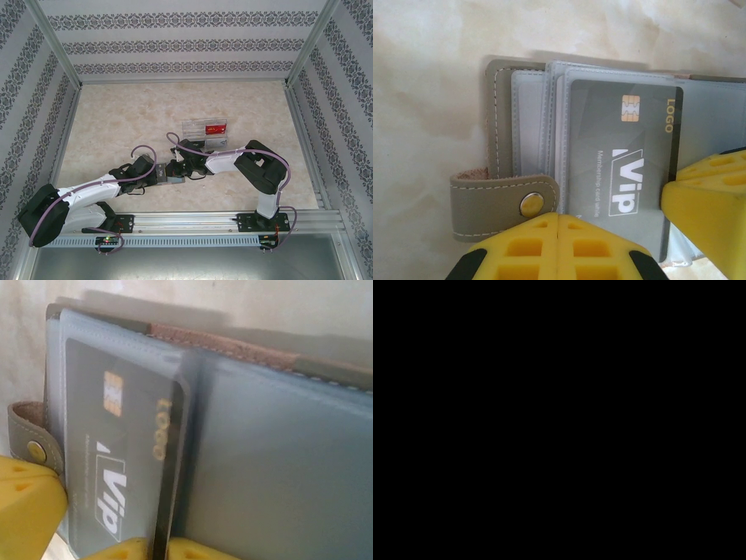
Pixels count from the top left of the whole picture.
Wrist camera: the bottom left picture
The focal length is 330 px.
Input: The dark card at (115, 466) sideways from the fingers: how far?
Output: Roughly 1.3 cm to the left.
Input: My hand camera: how far up or down to the dark card at (115, 466) from my aim?
Output: Target offset 1.9 cm up.
Input: How far past the fingertips, in the pointing direction, is the dark card at (115, 466)?
Output: About 1.5 cm along the axis.
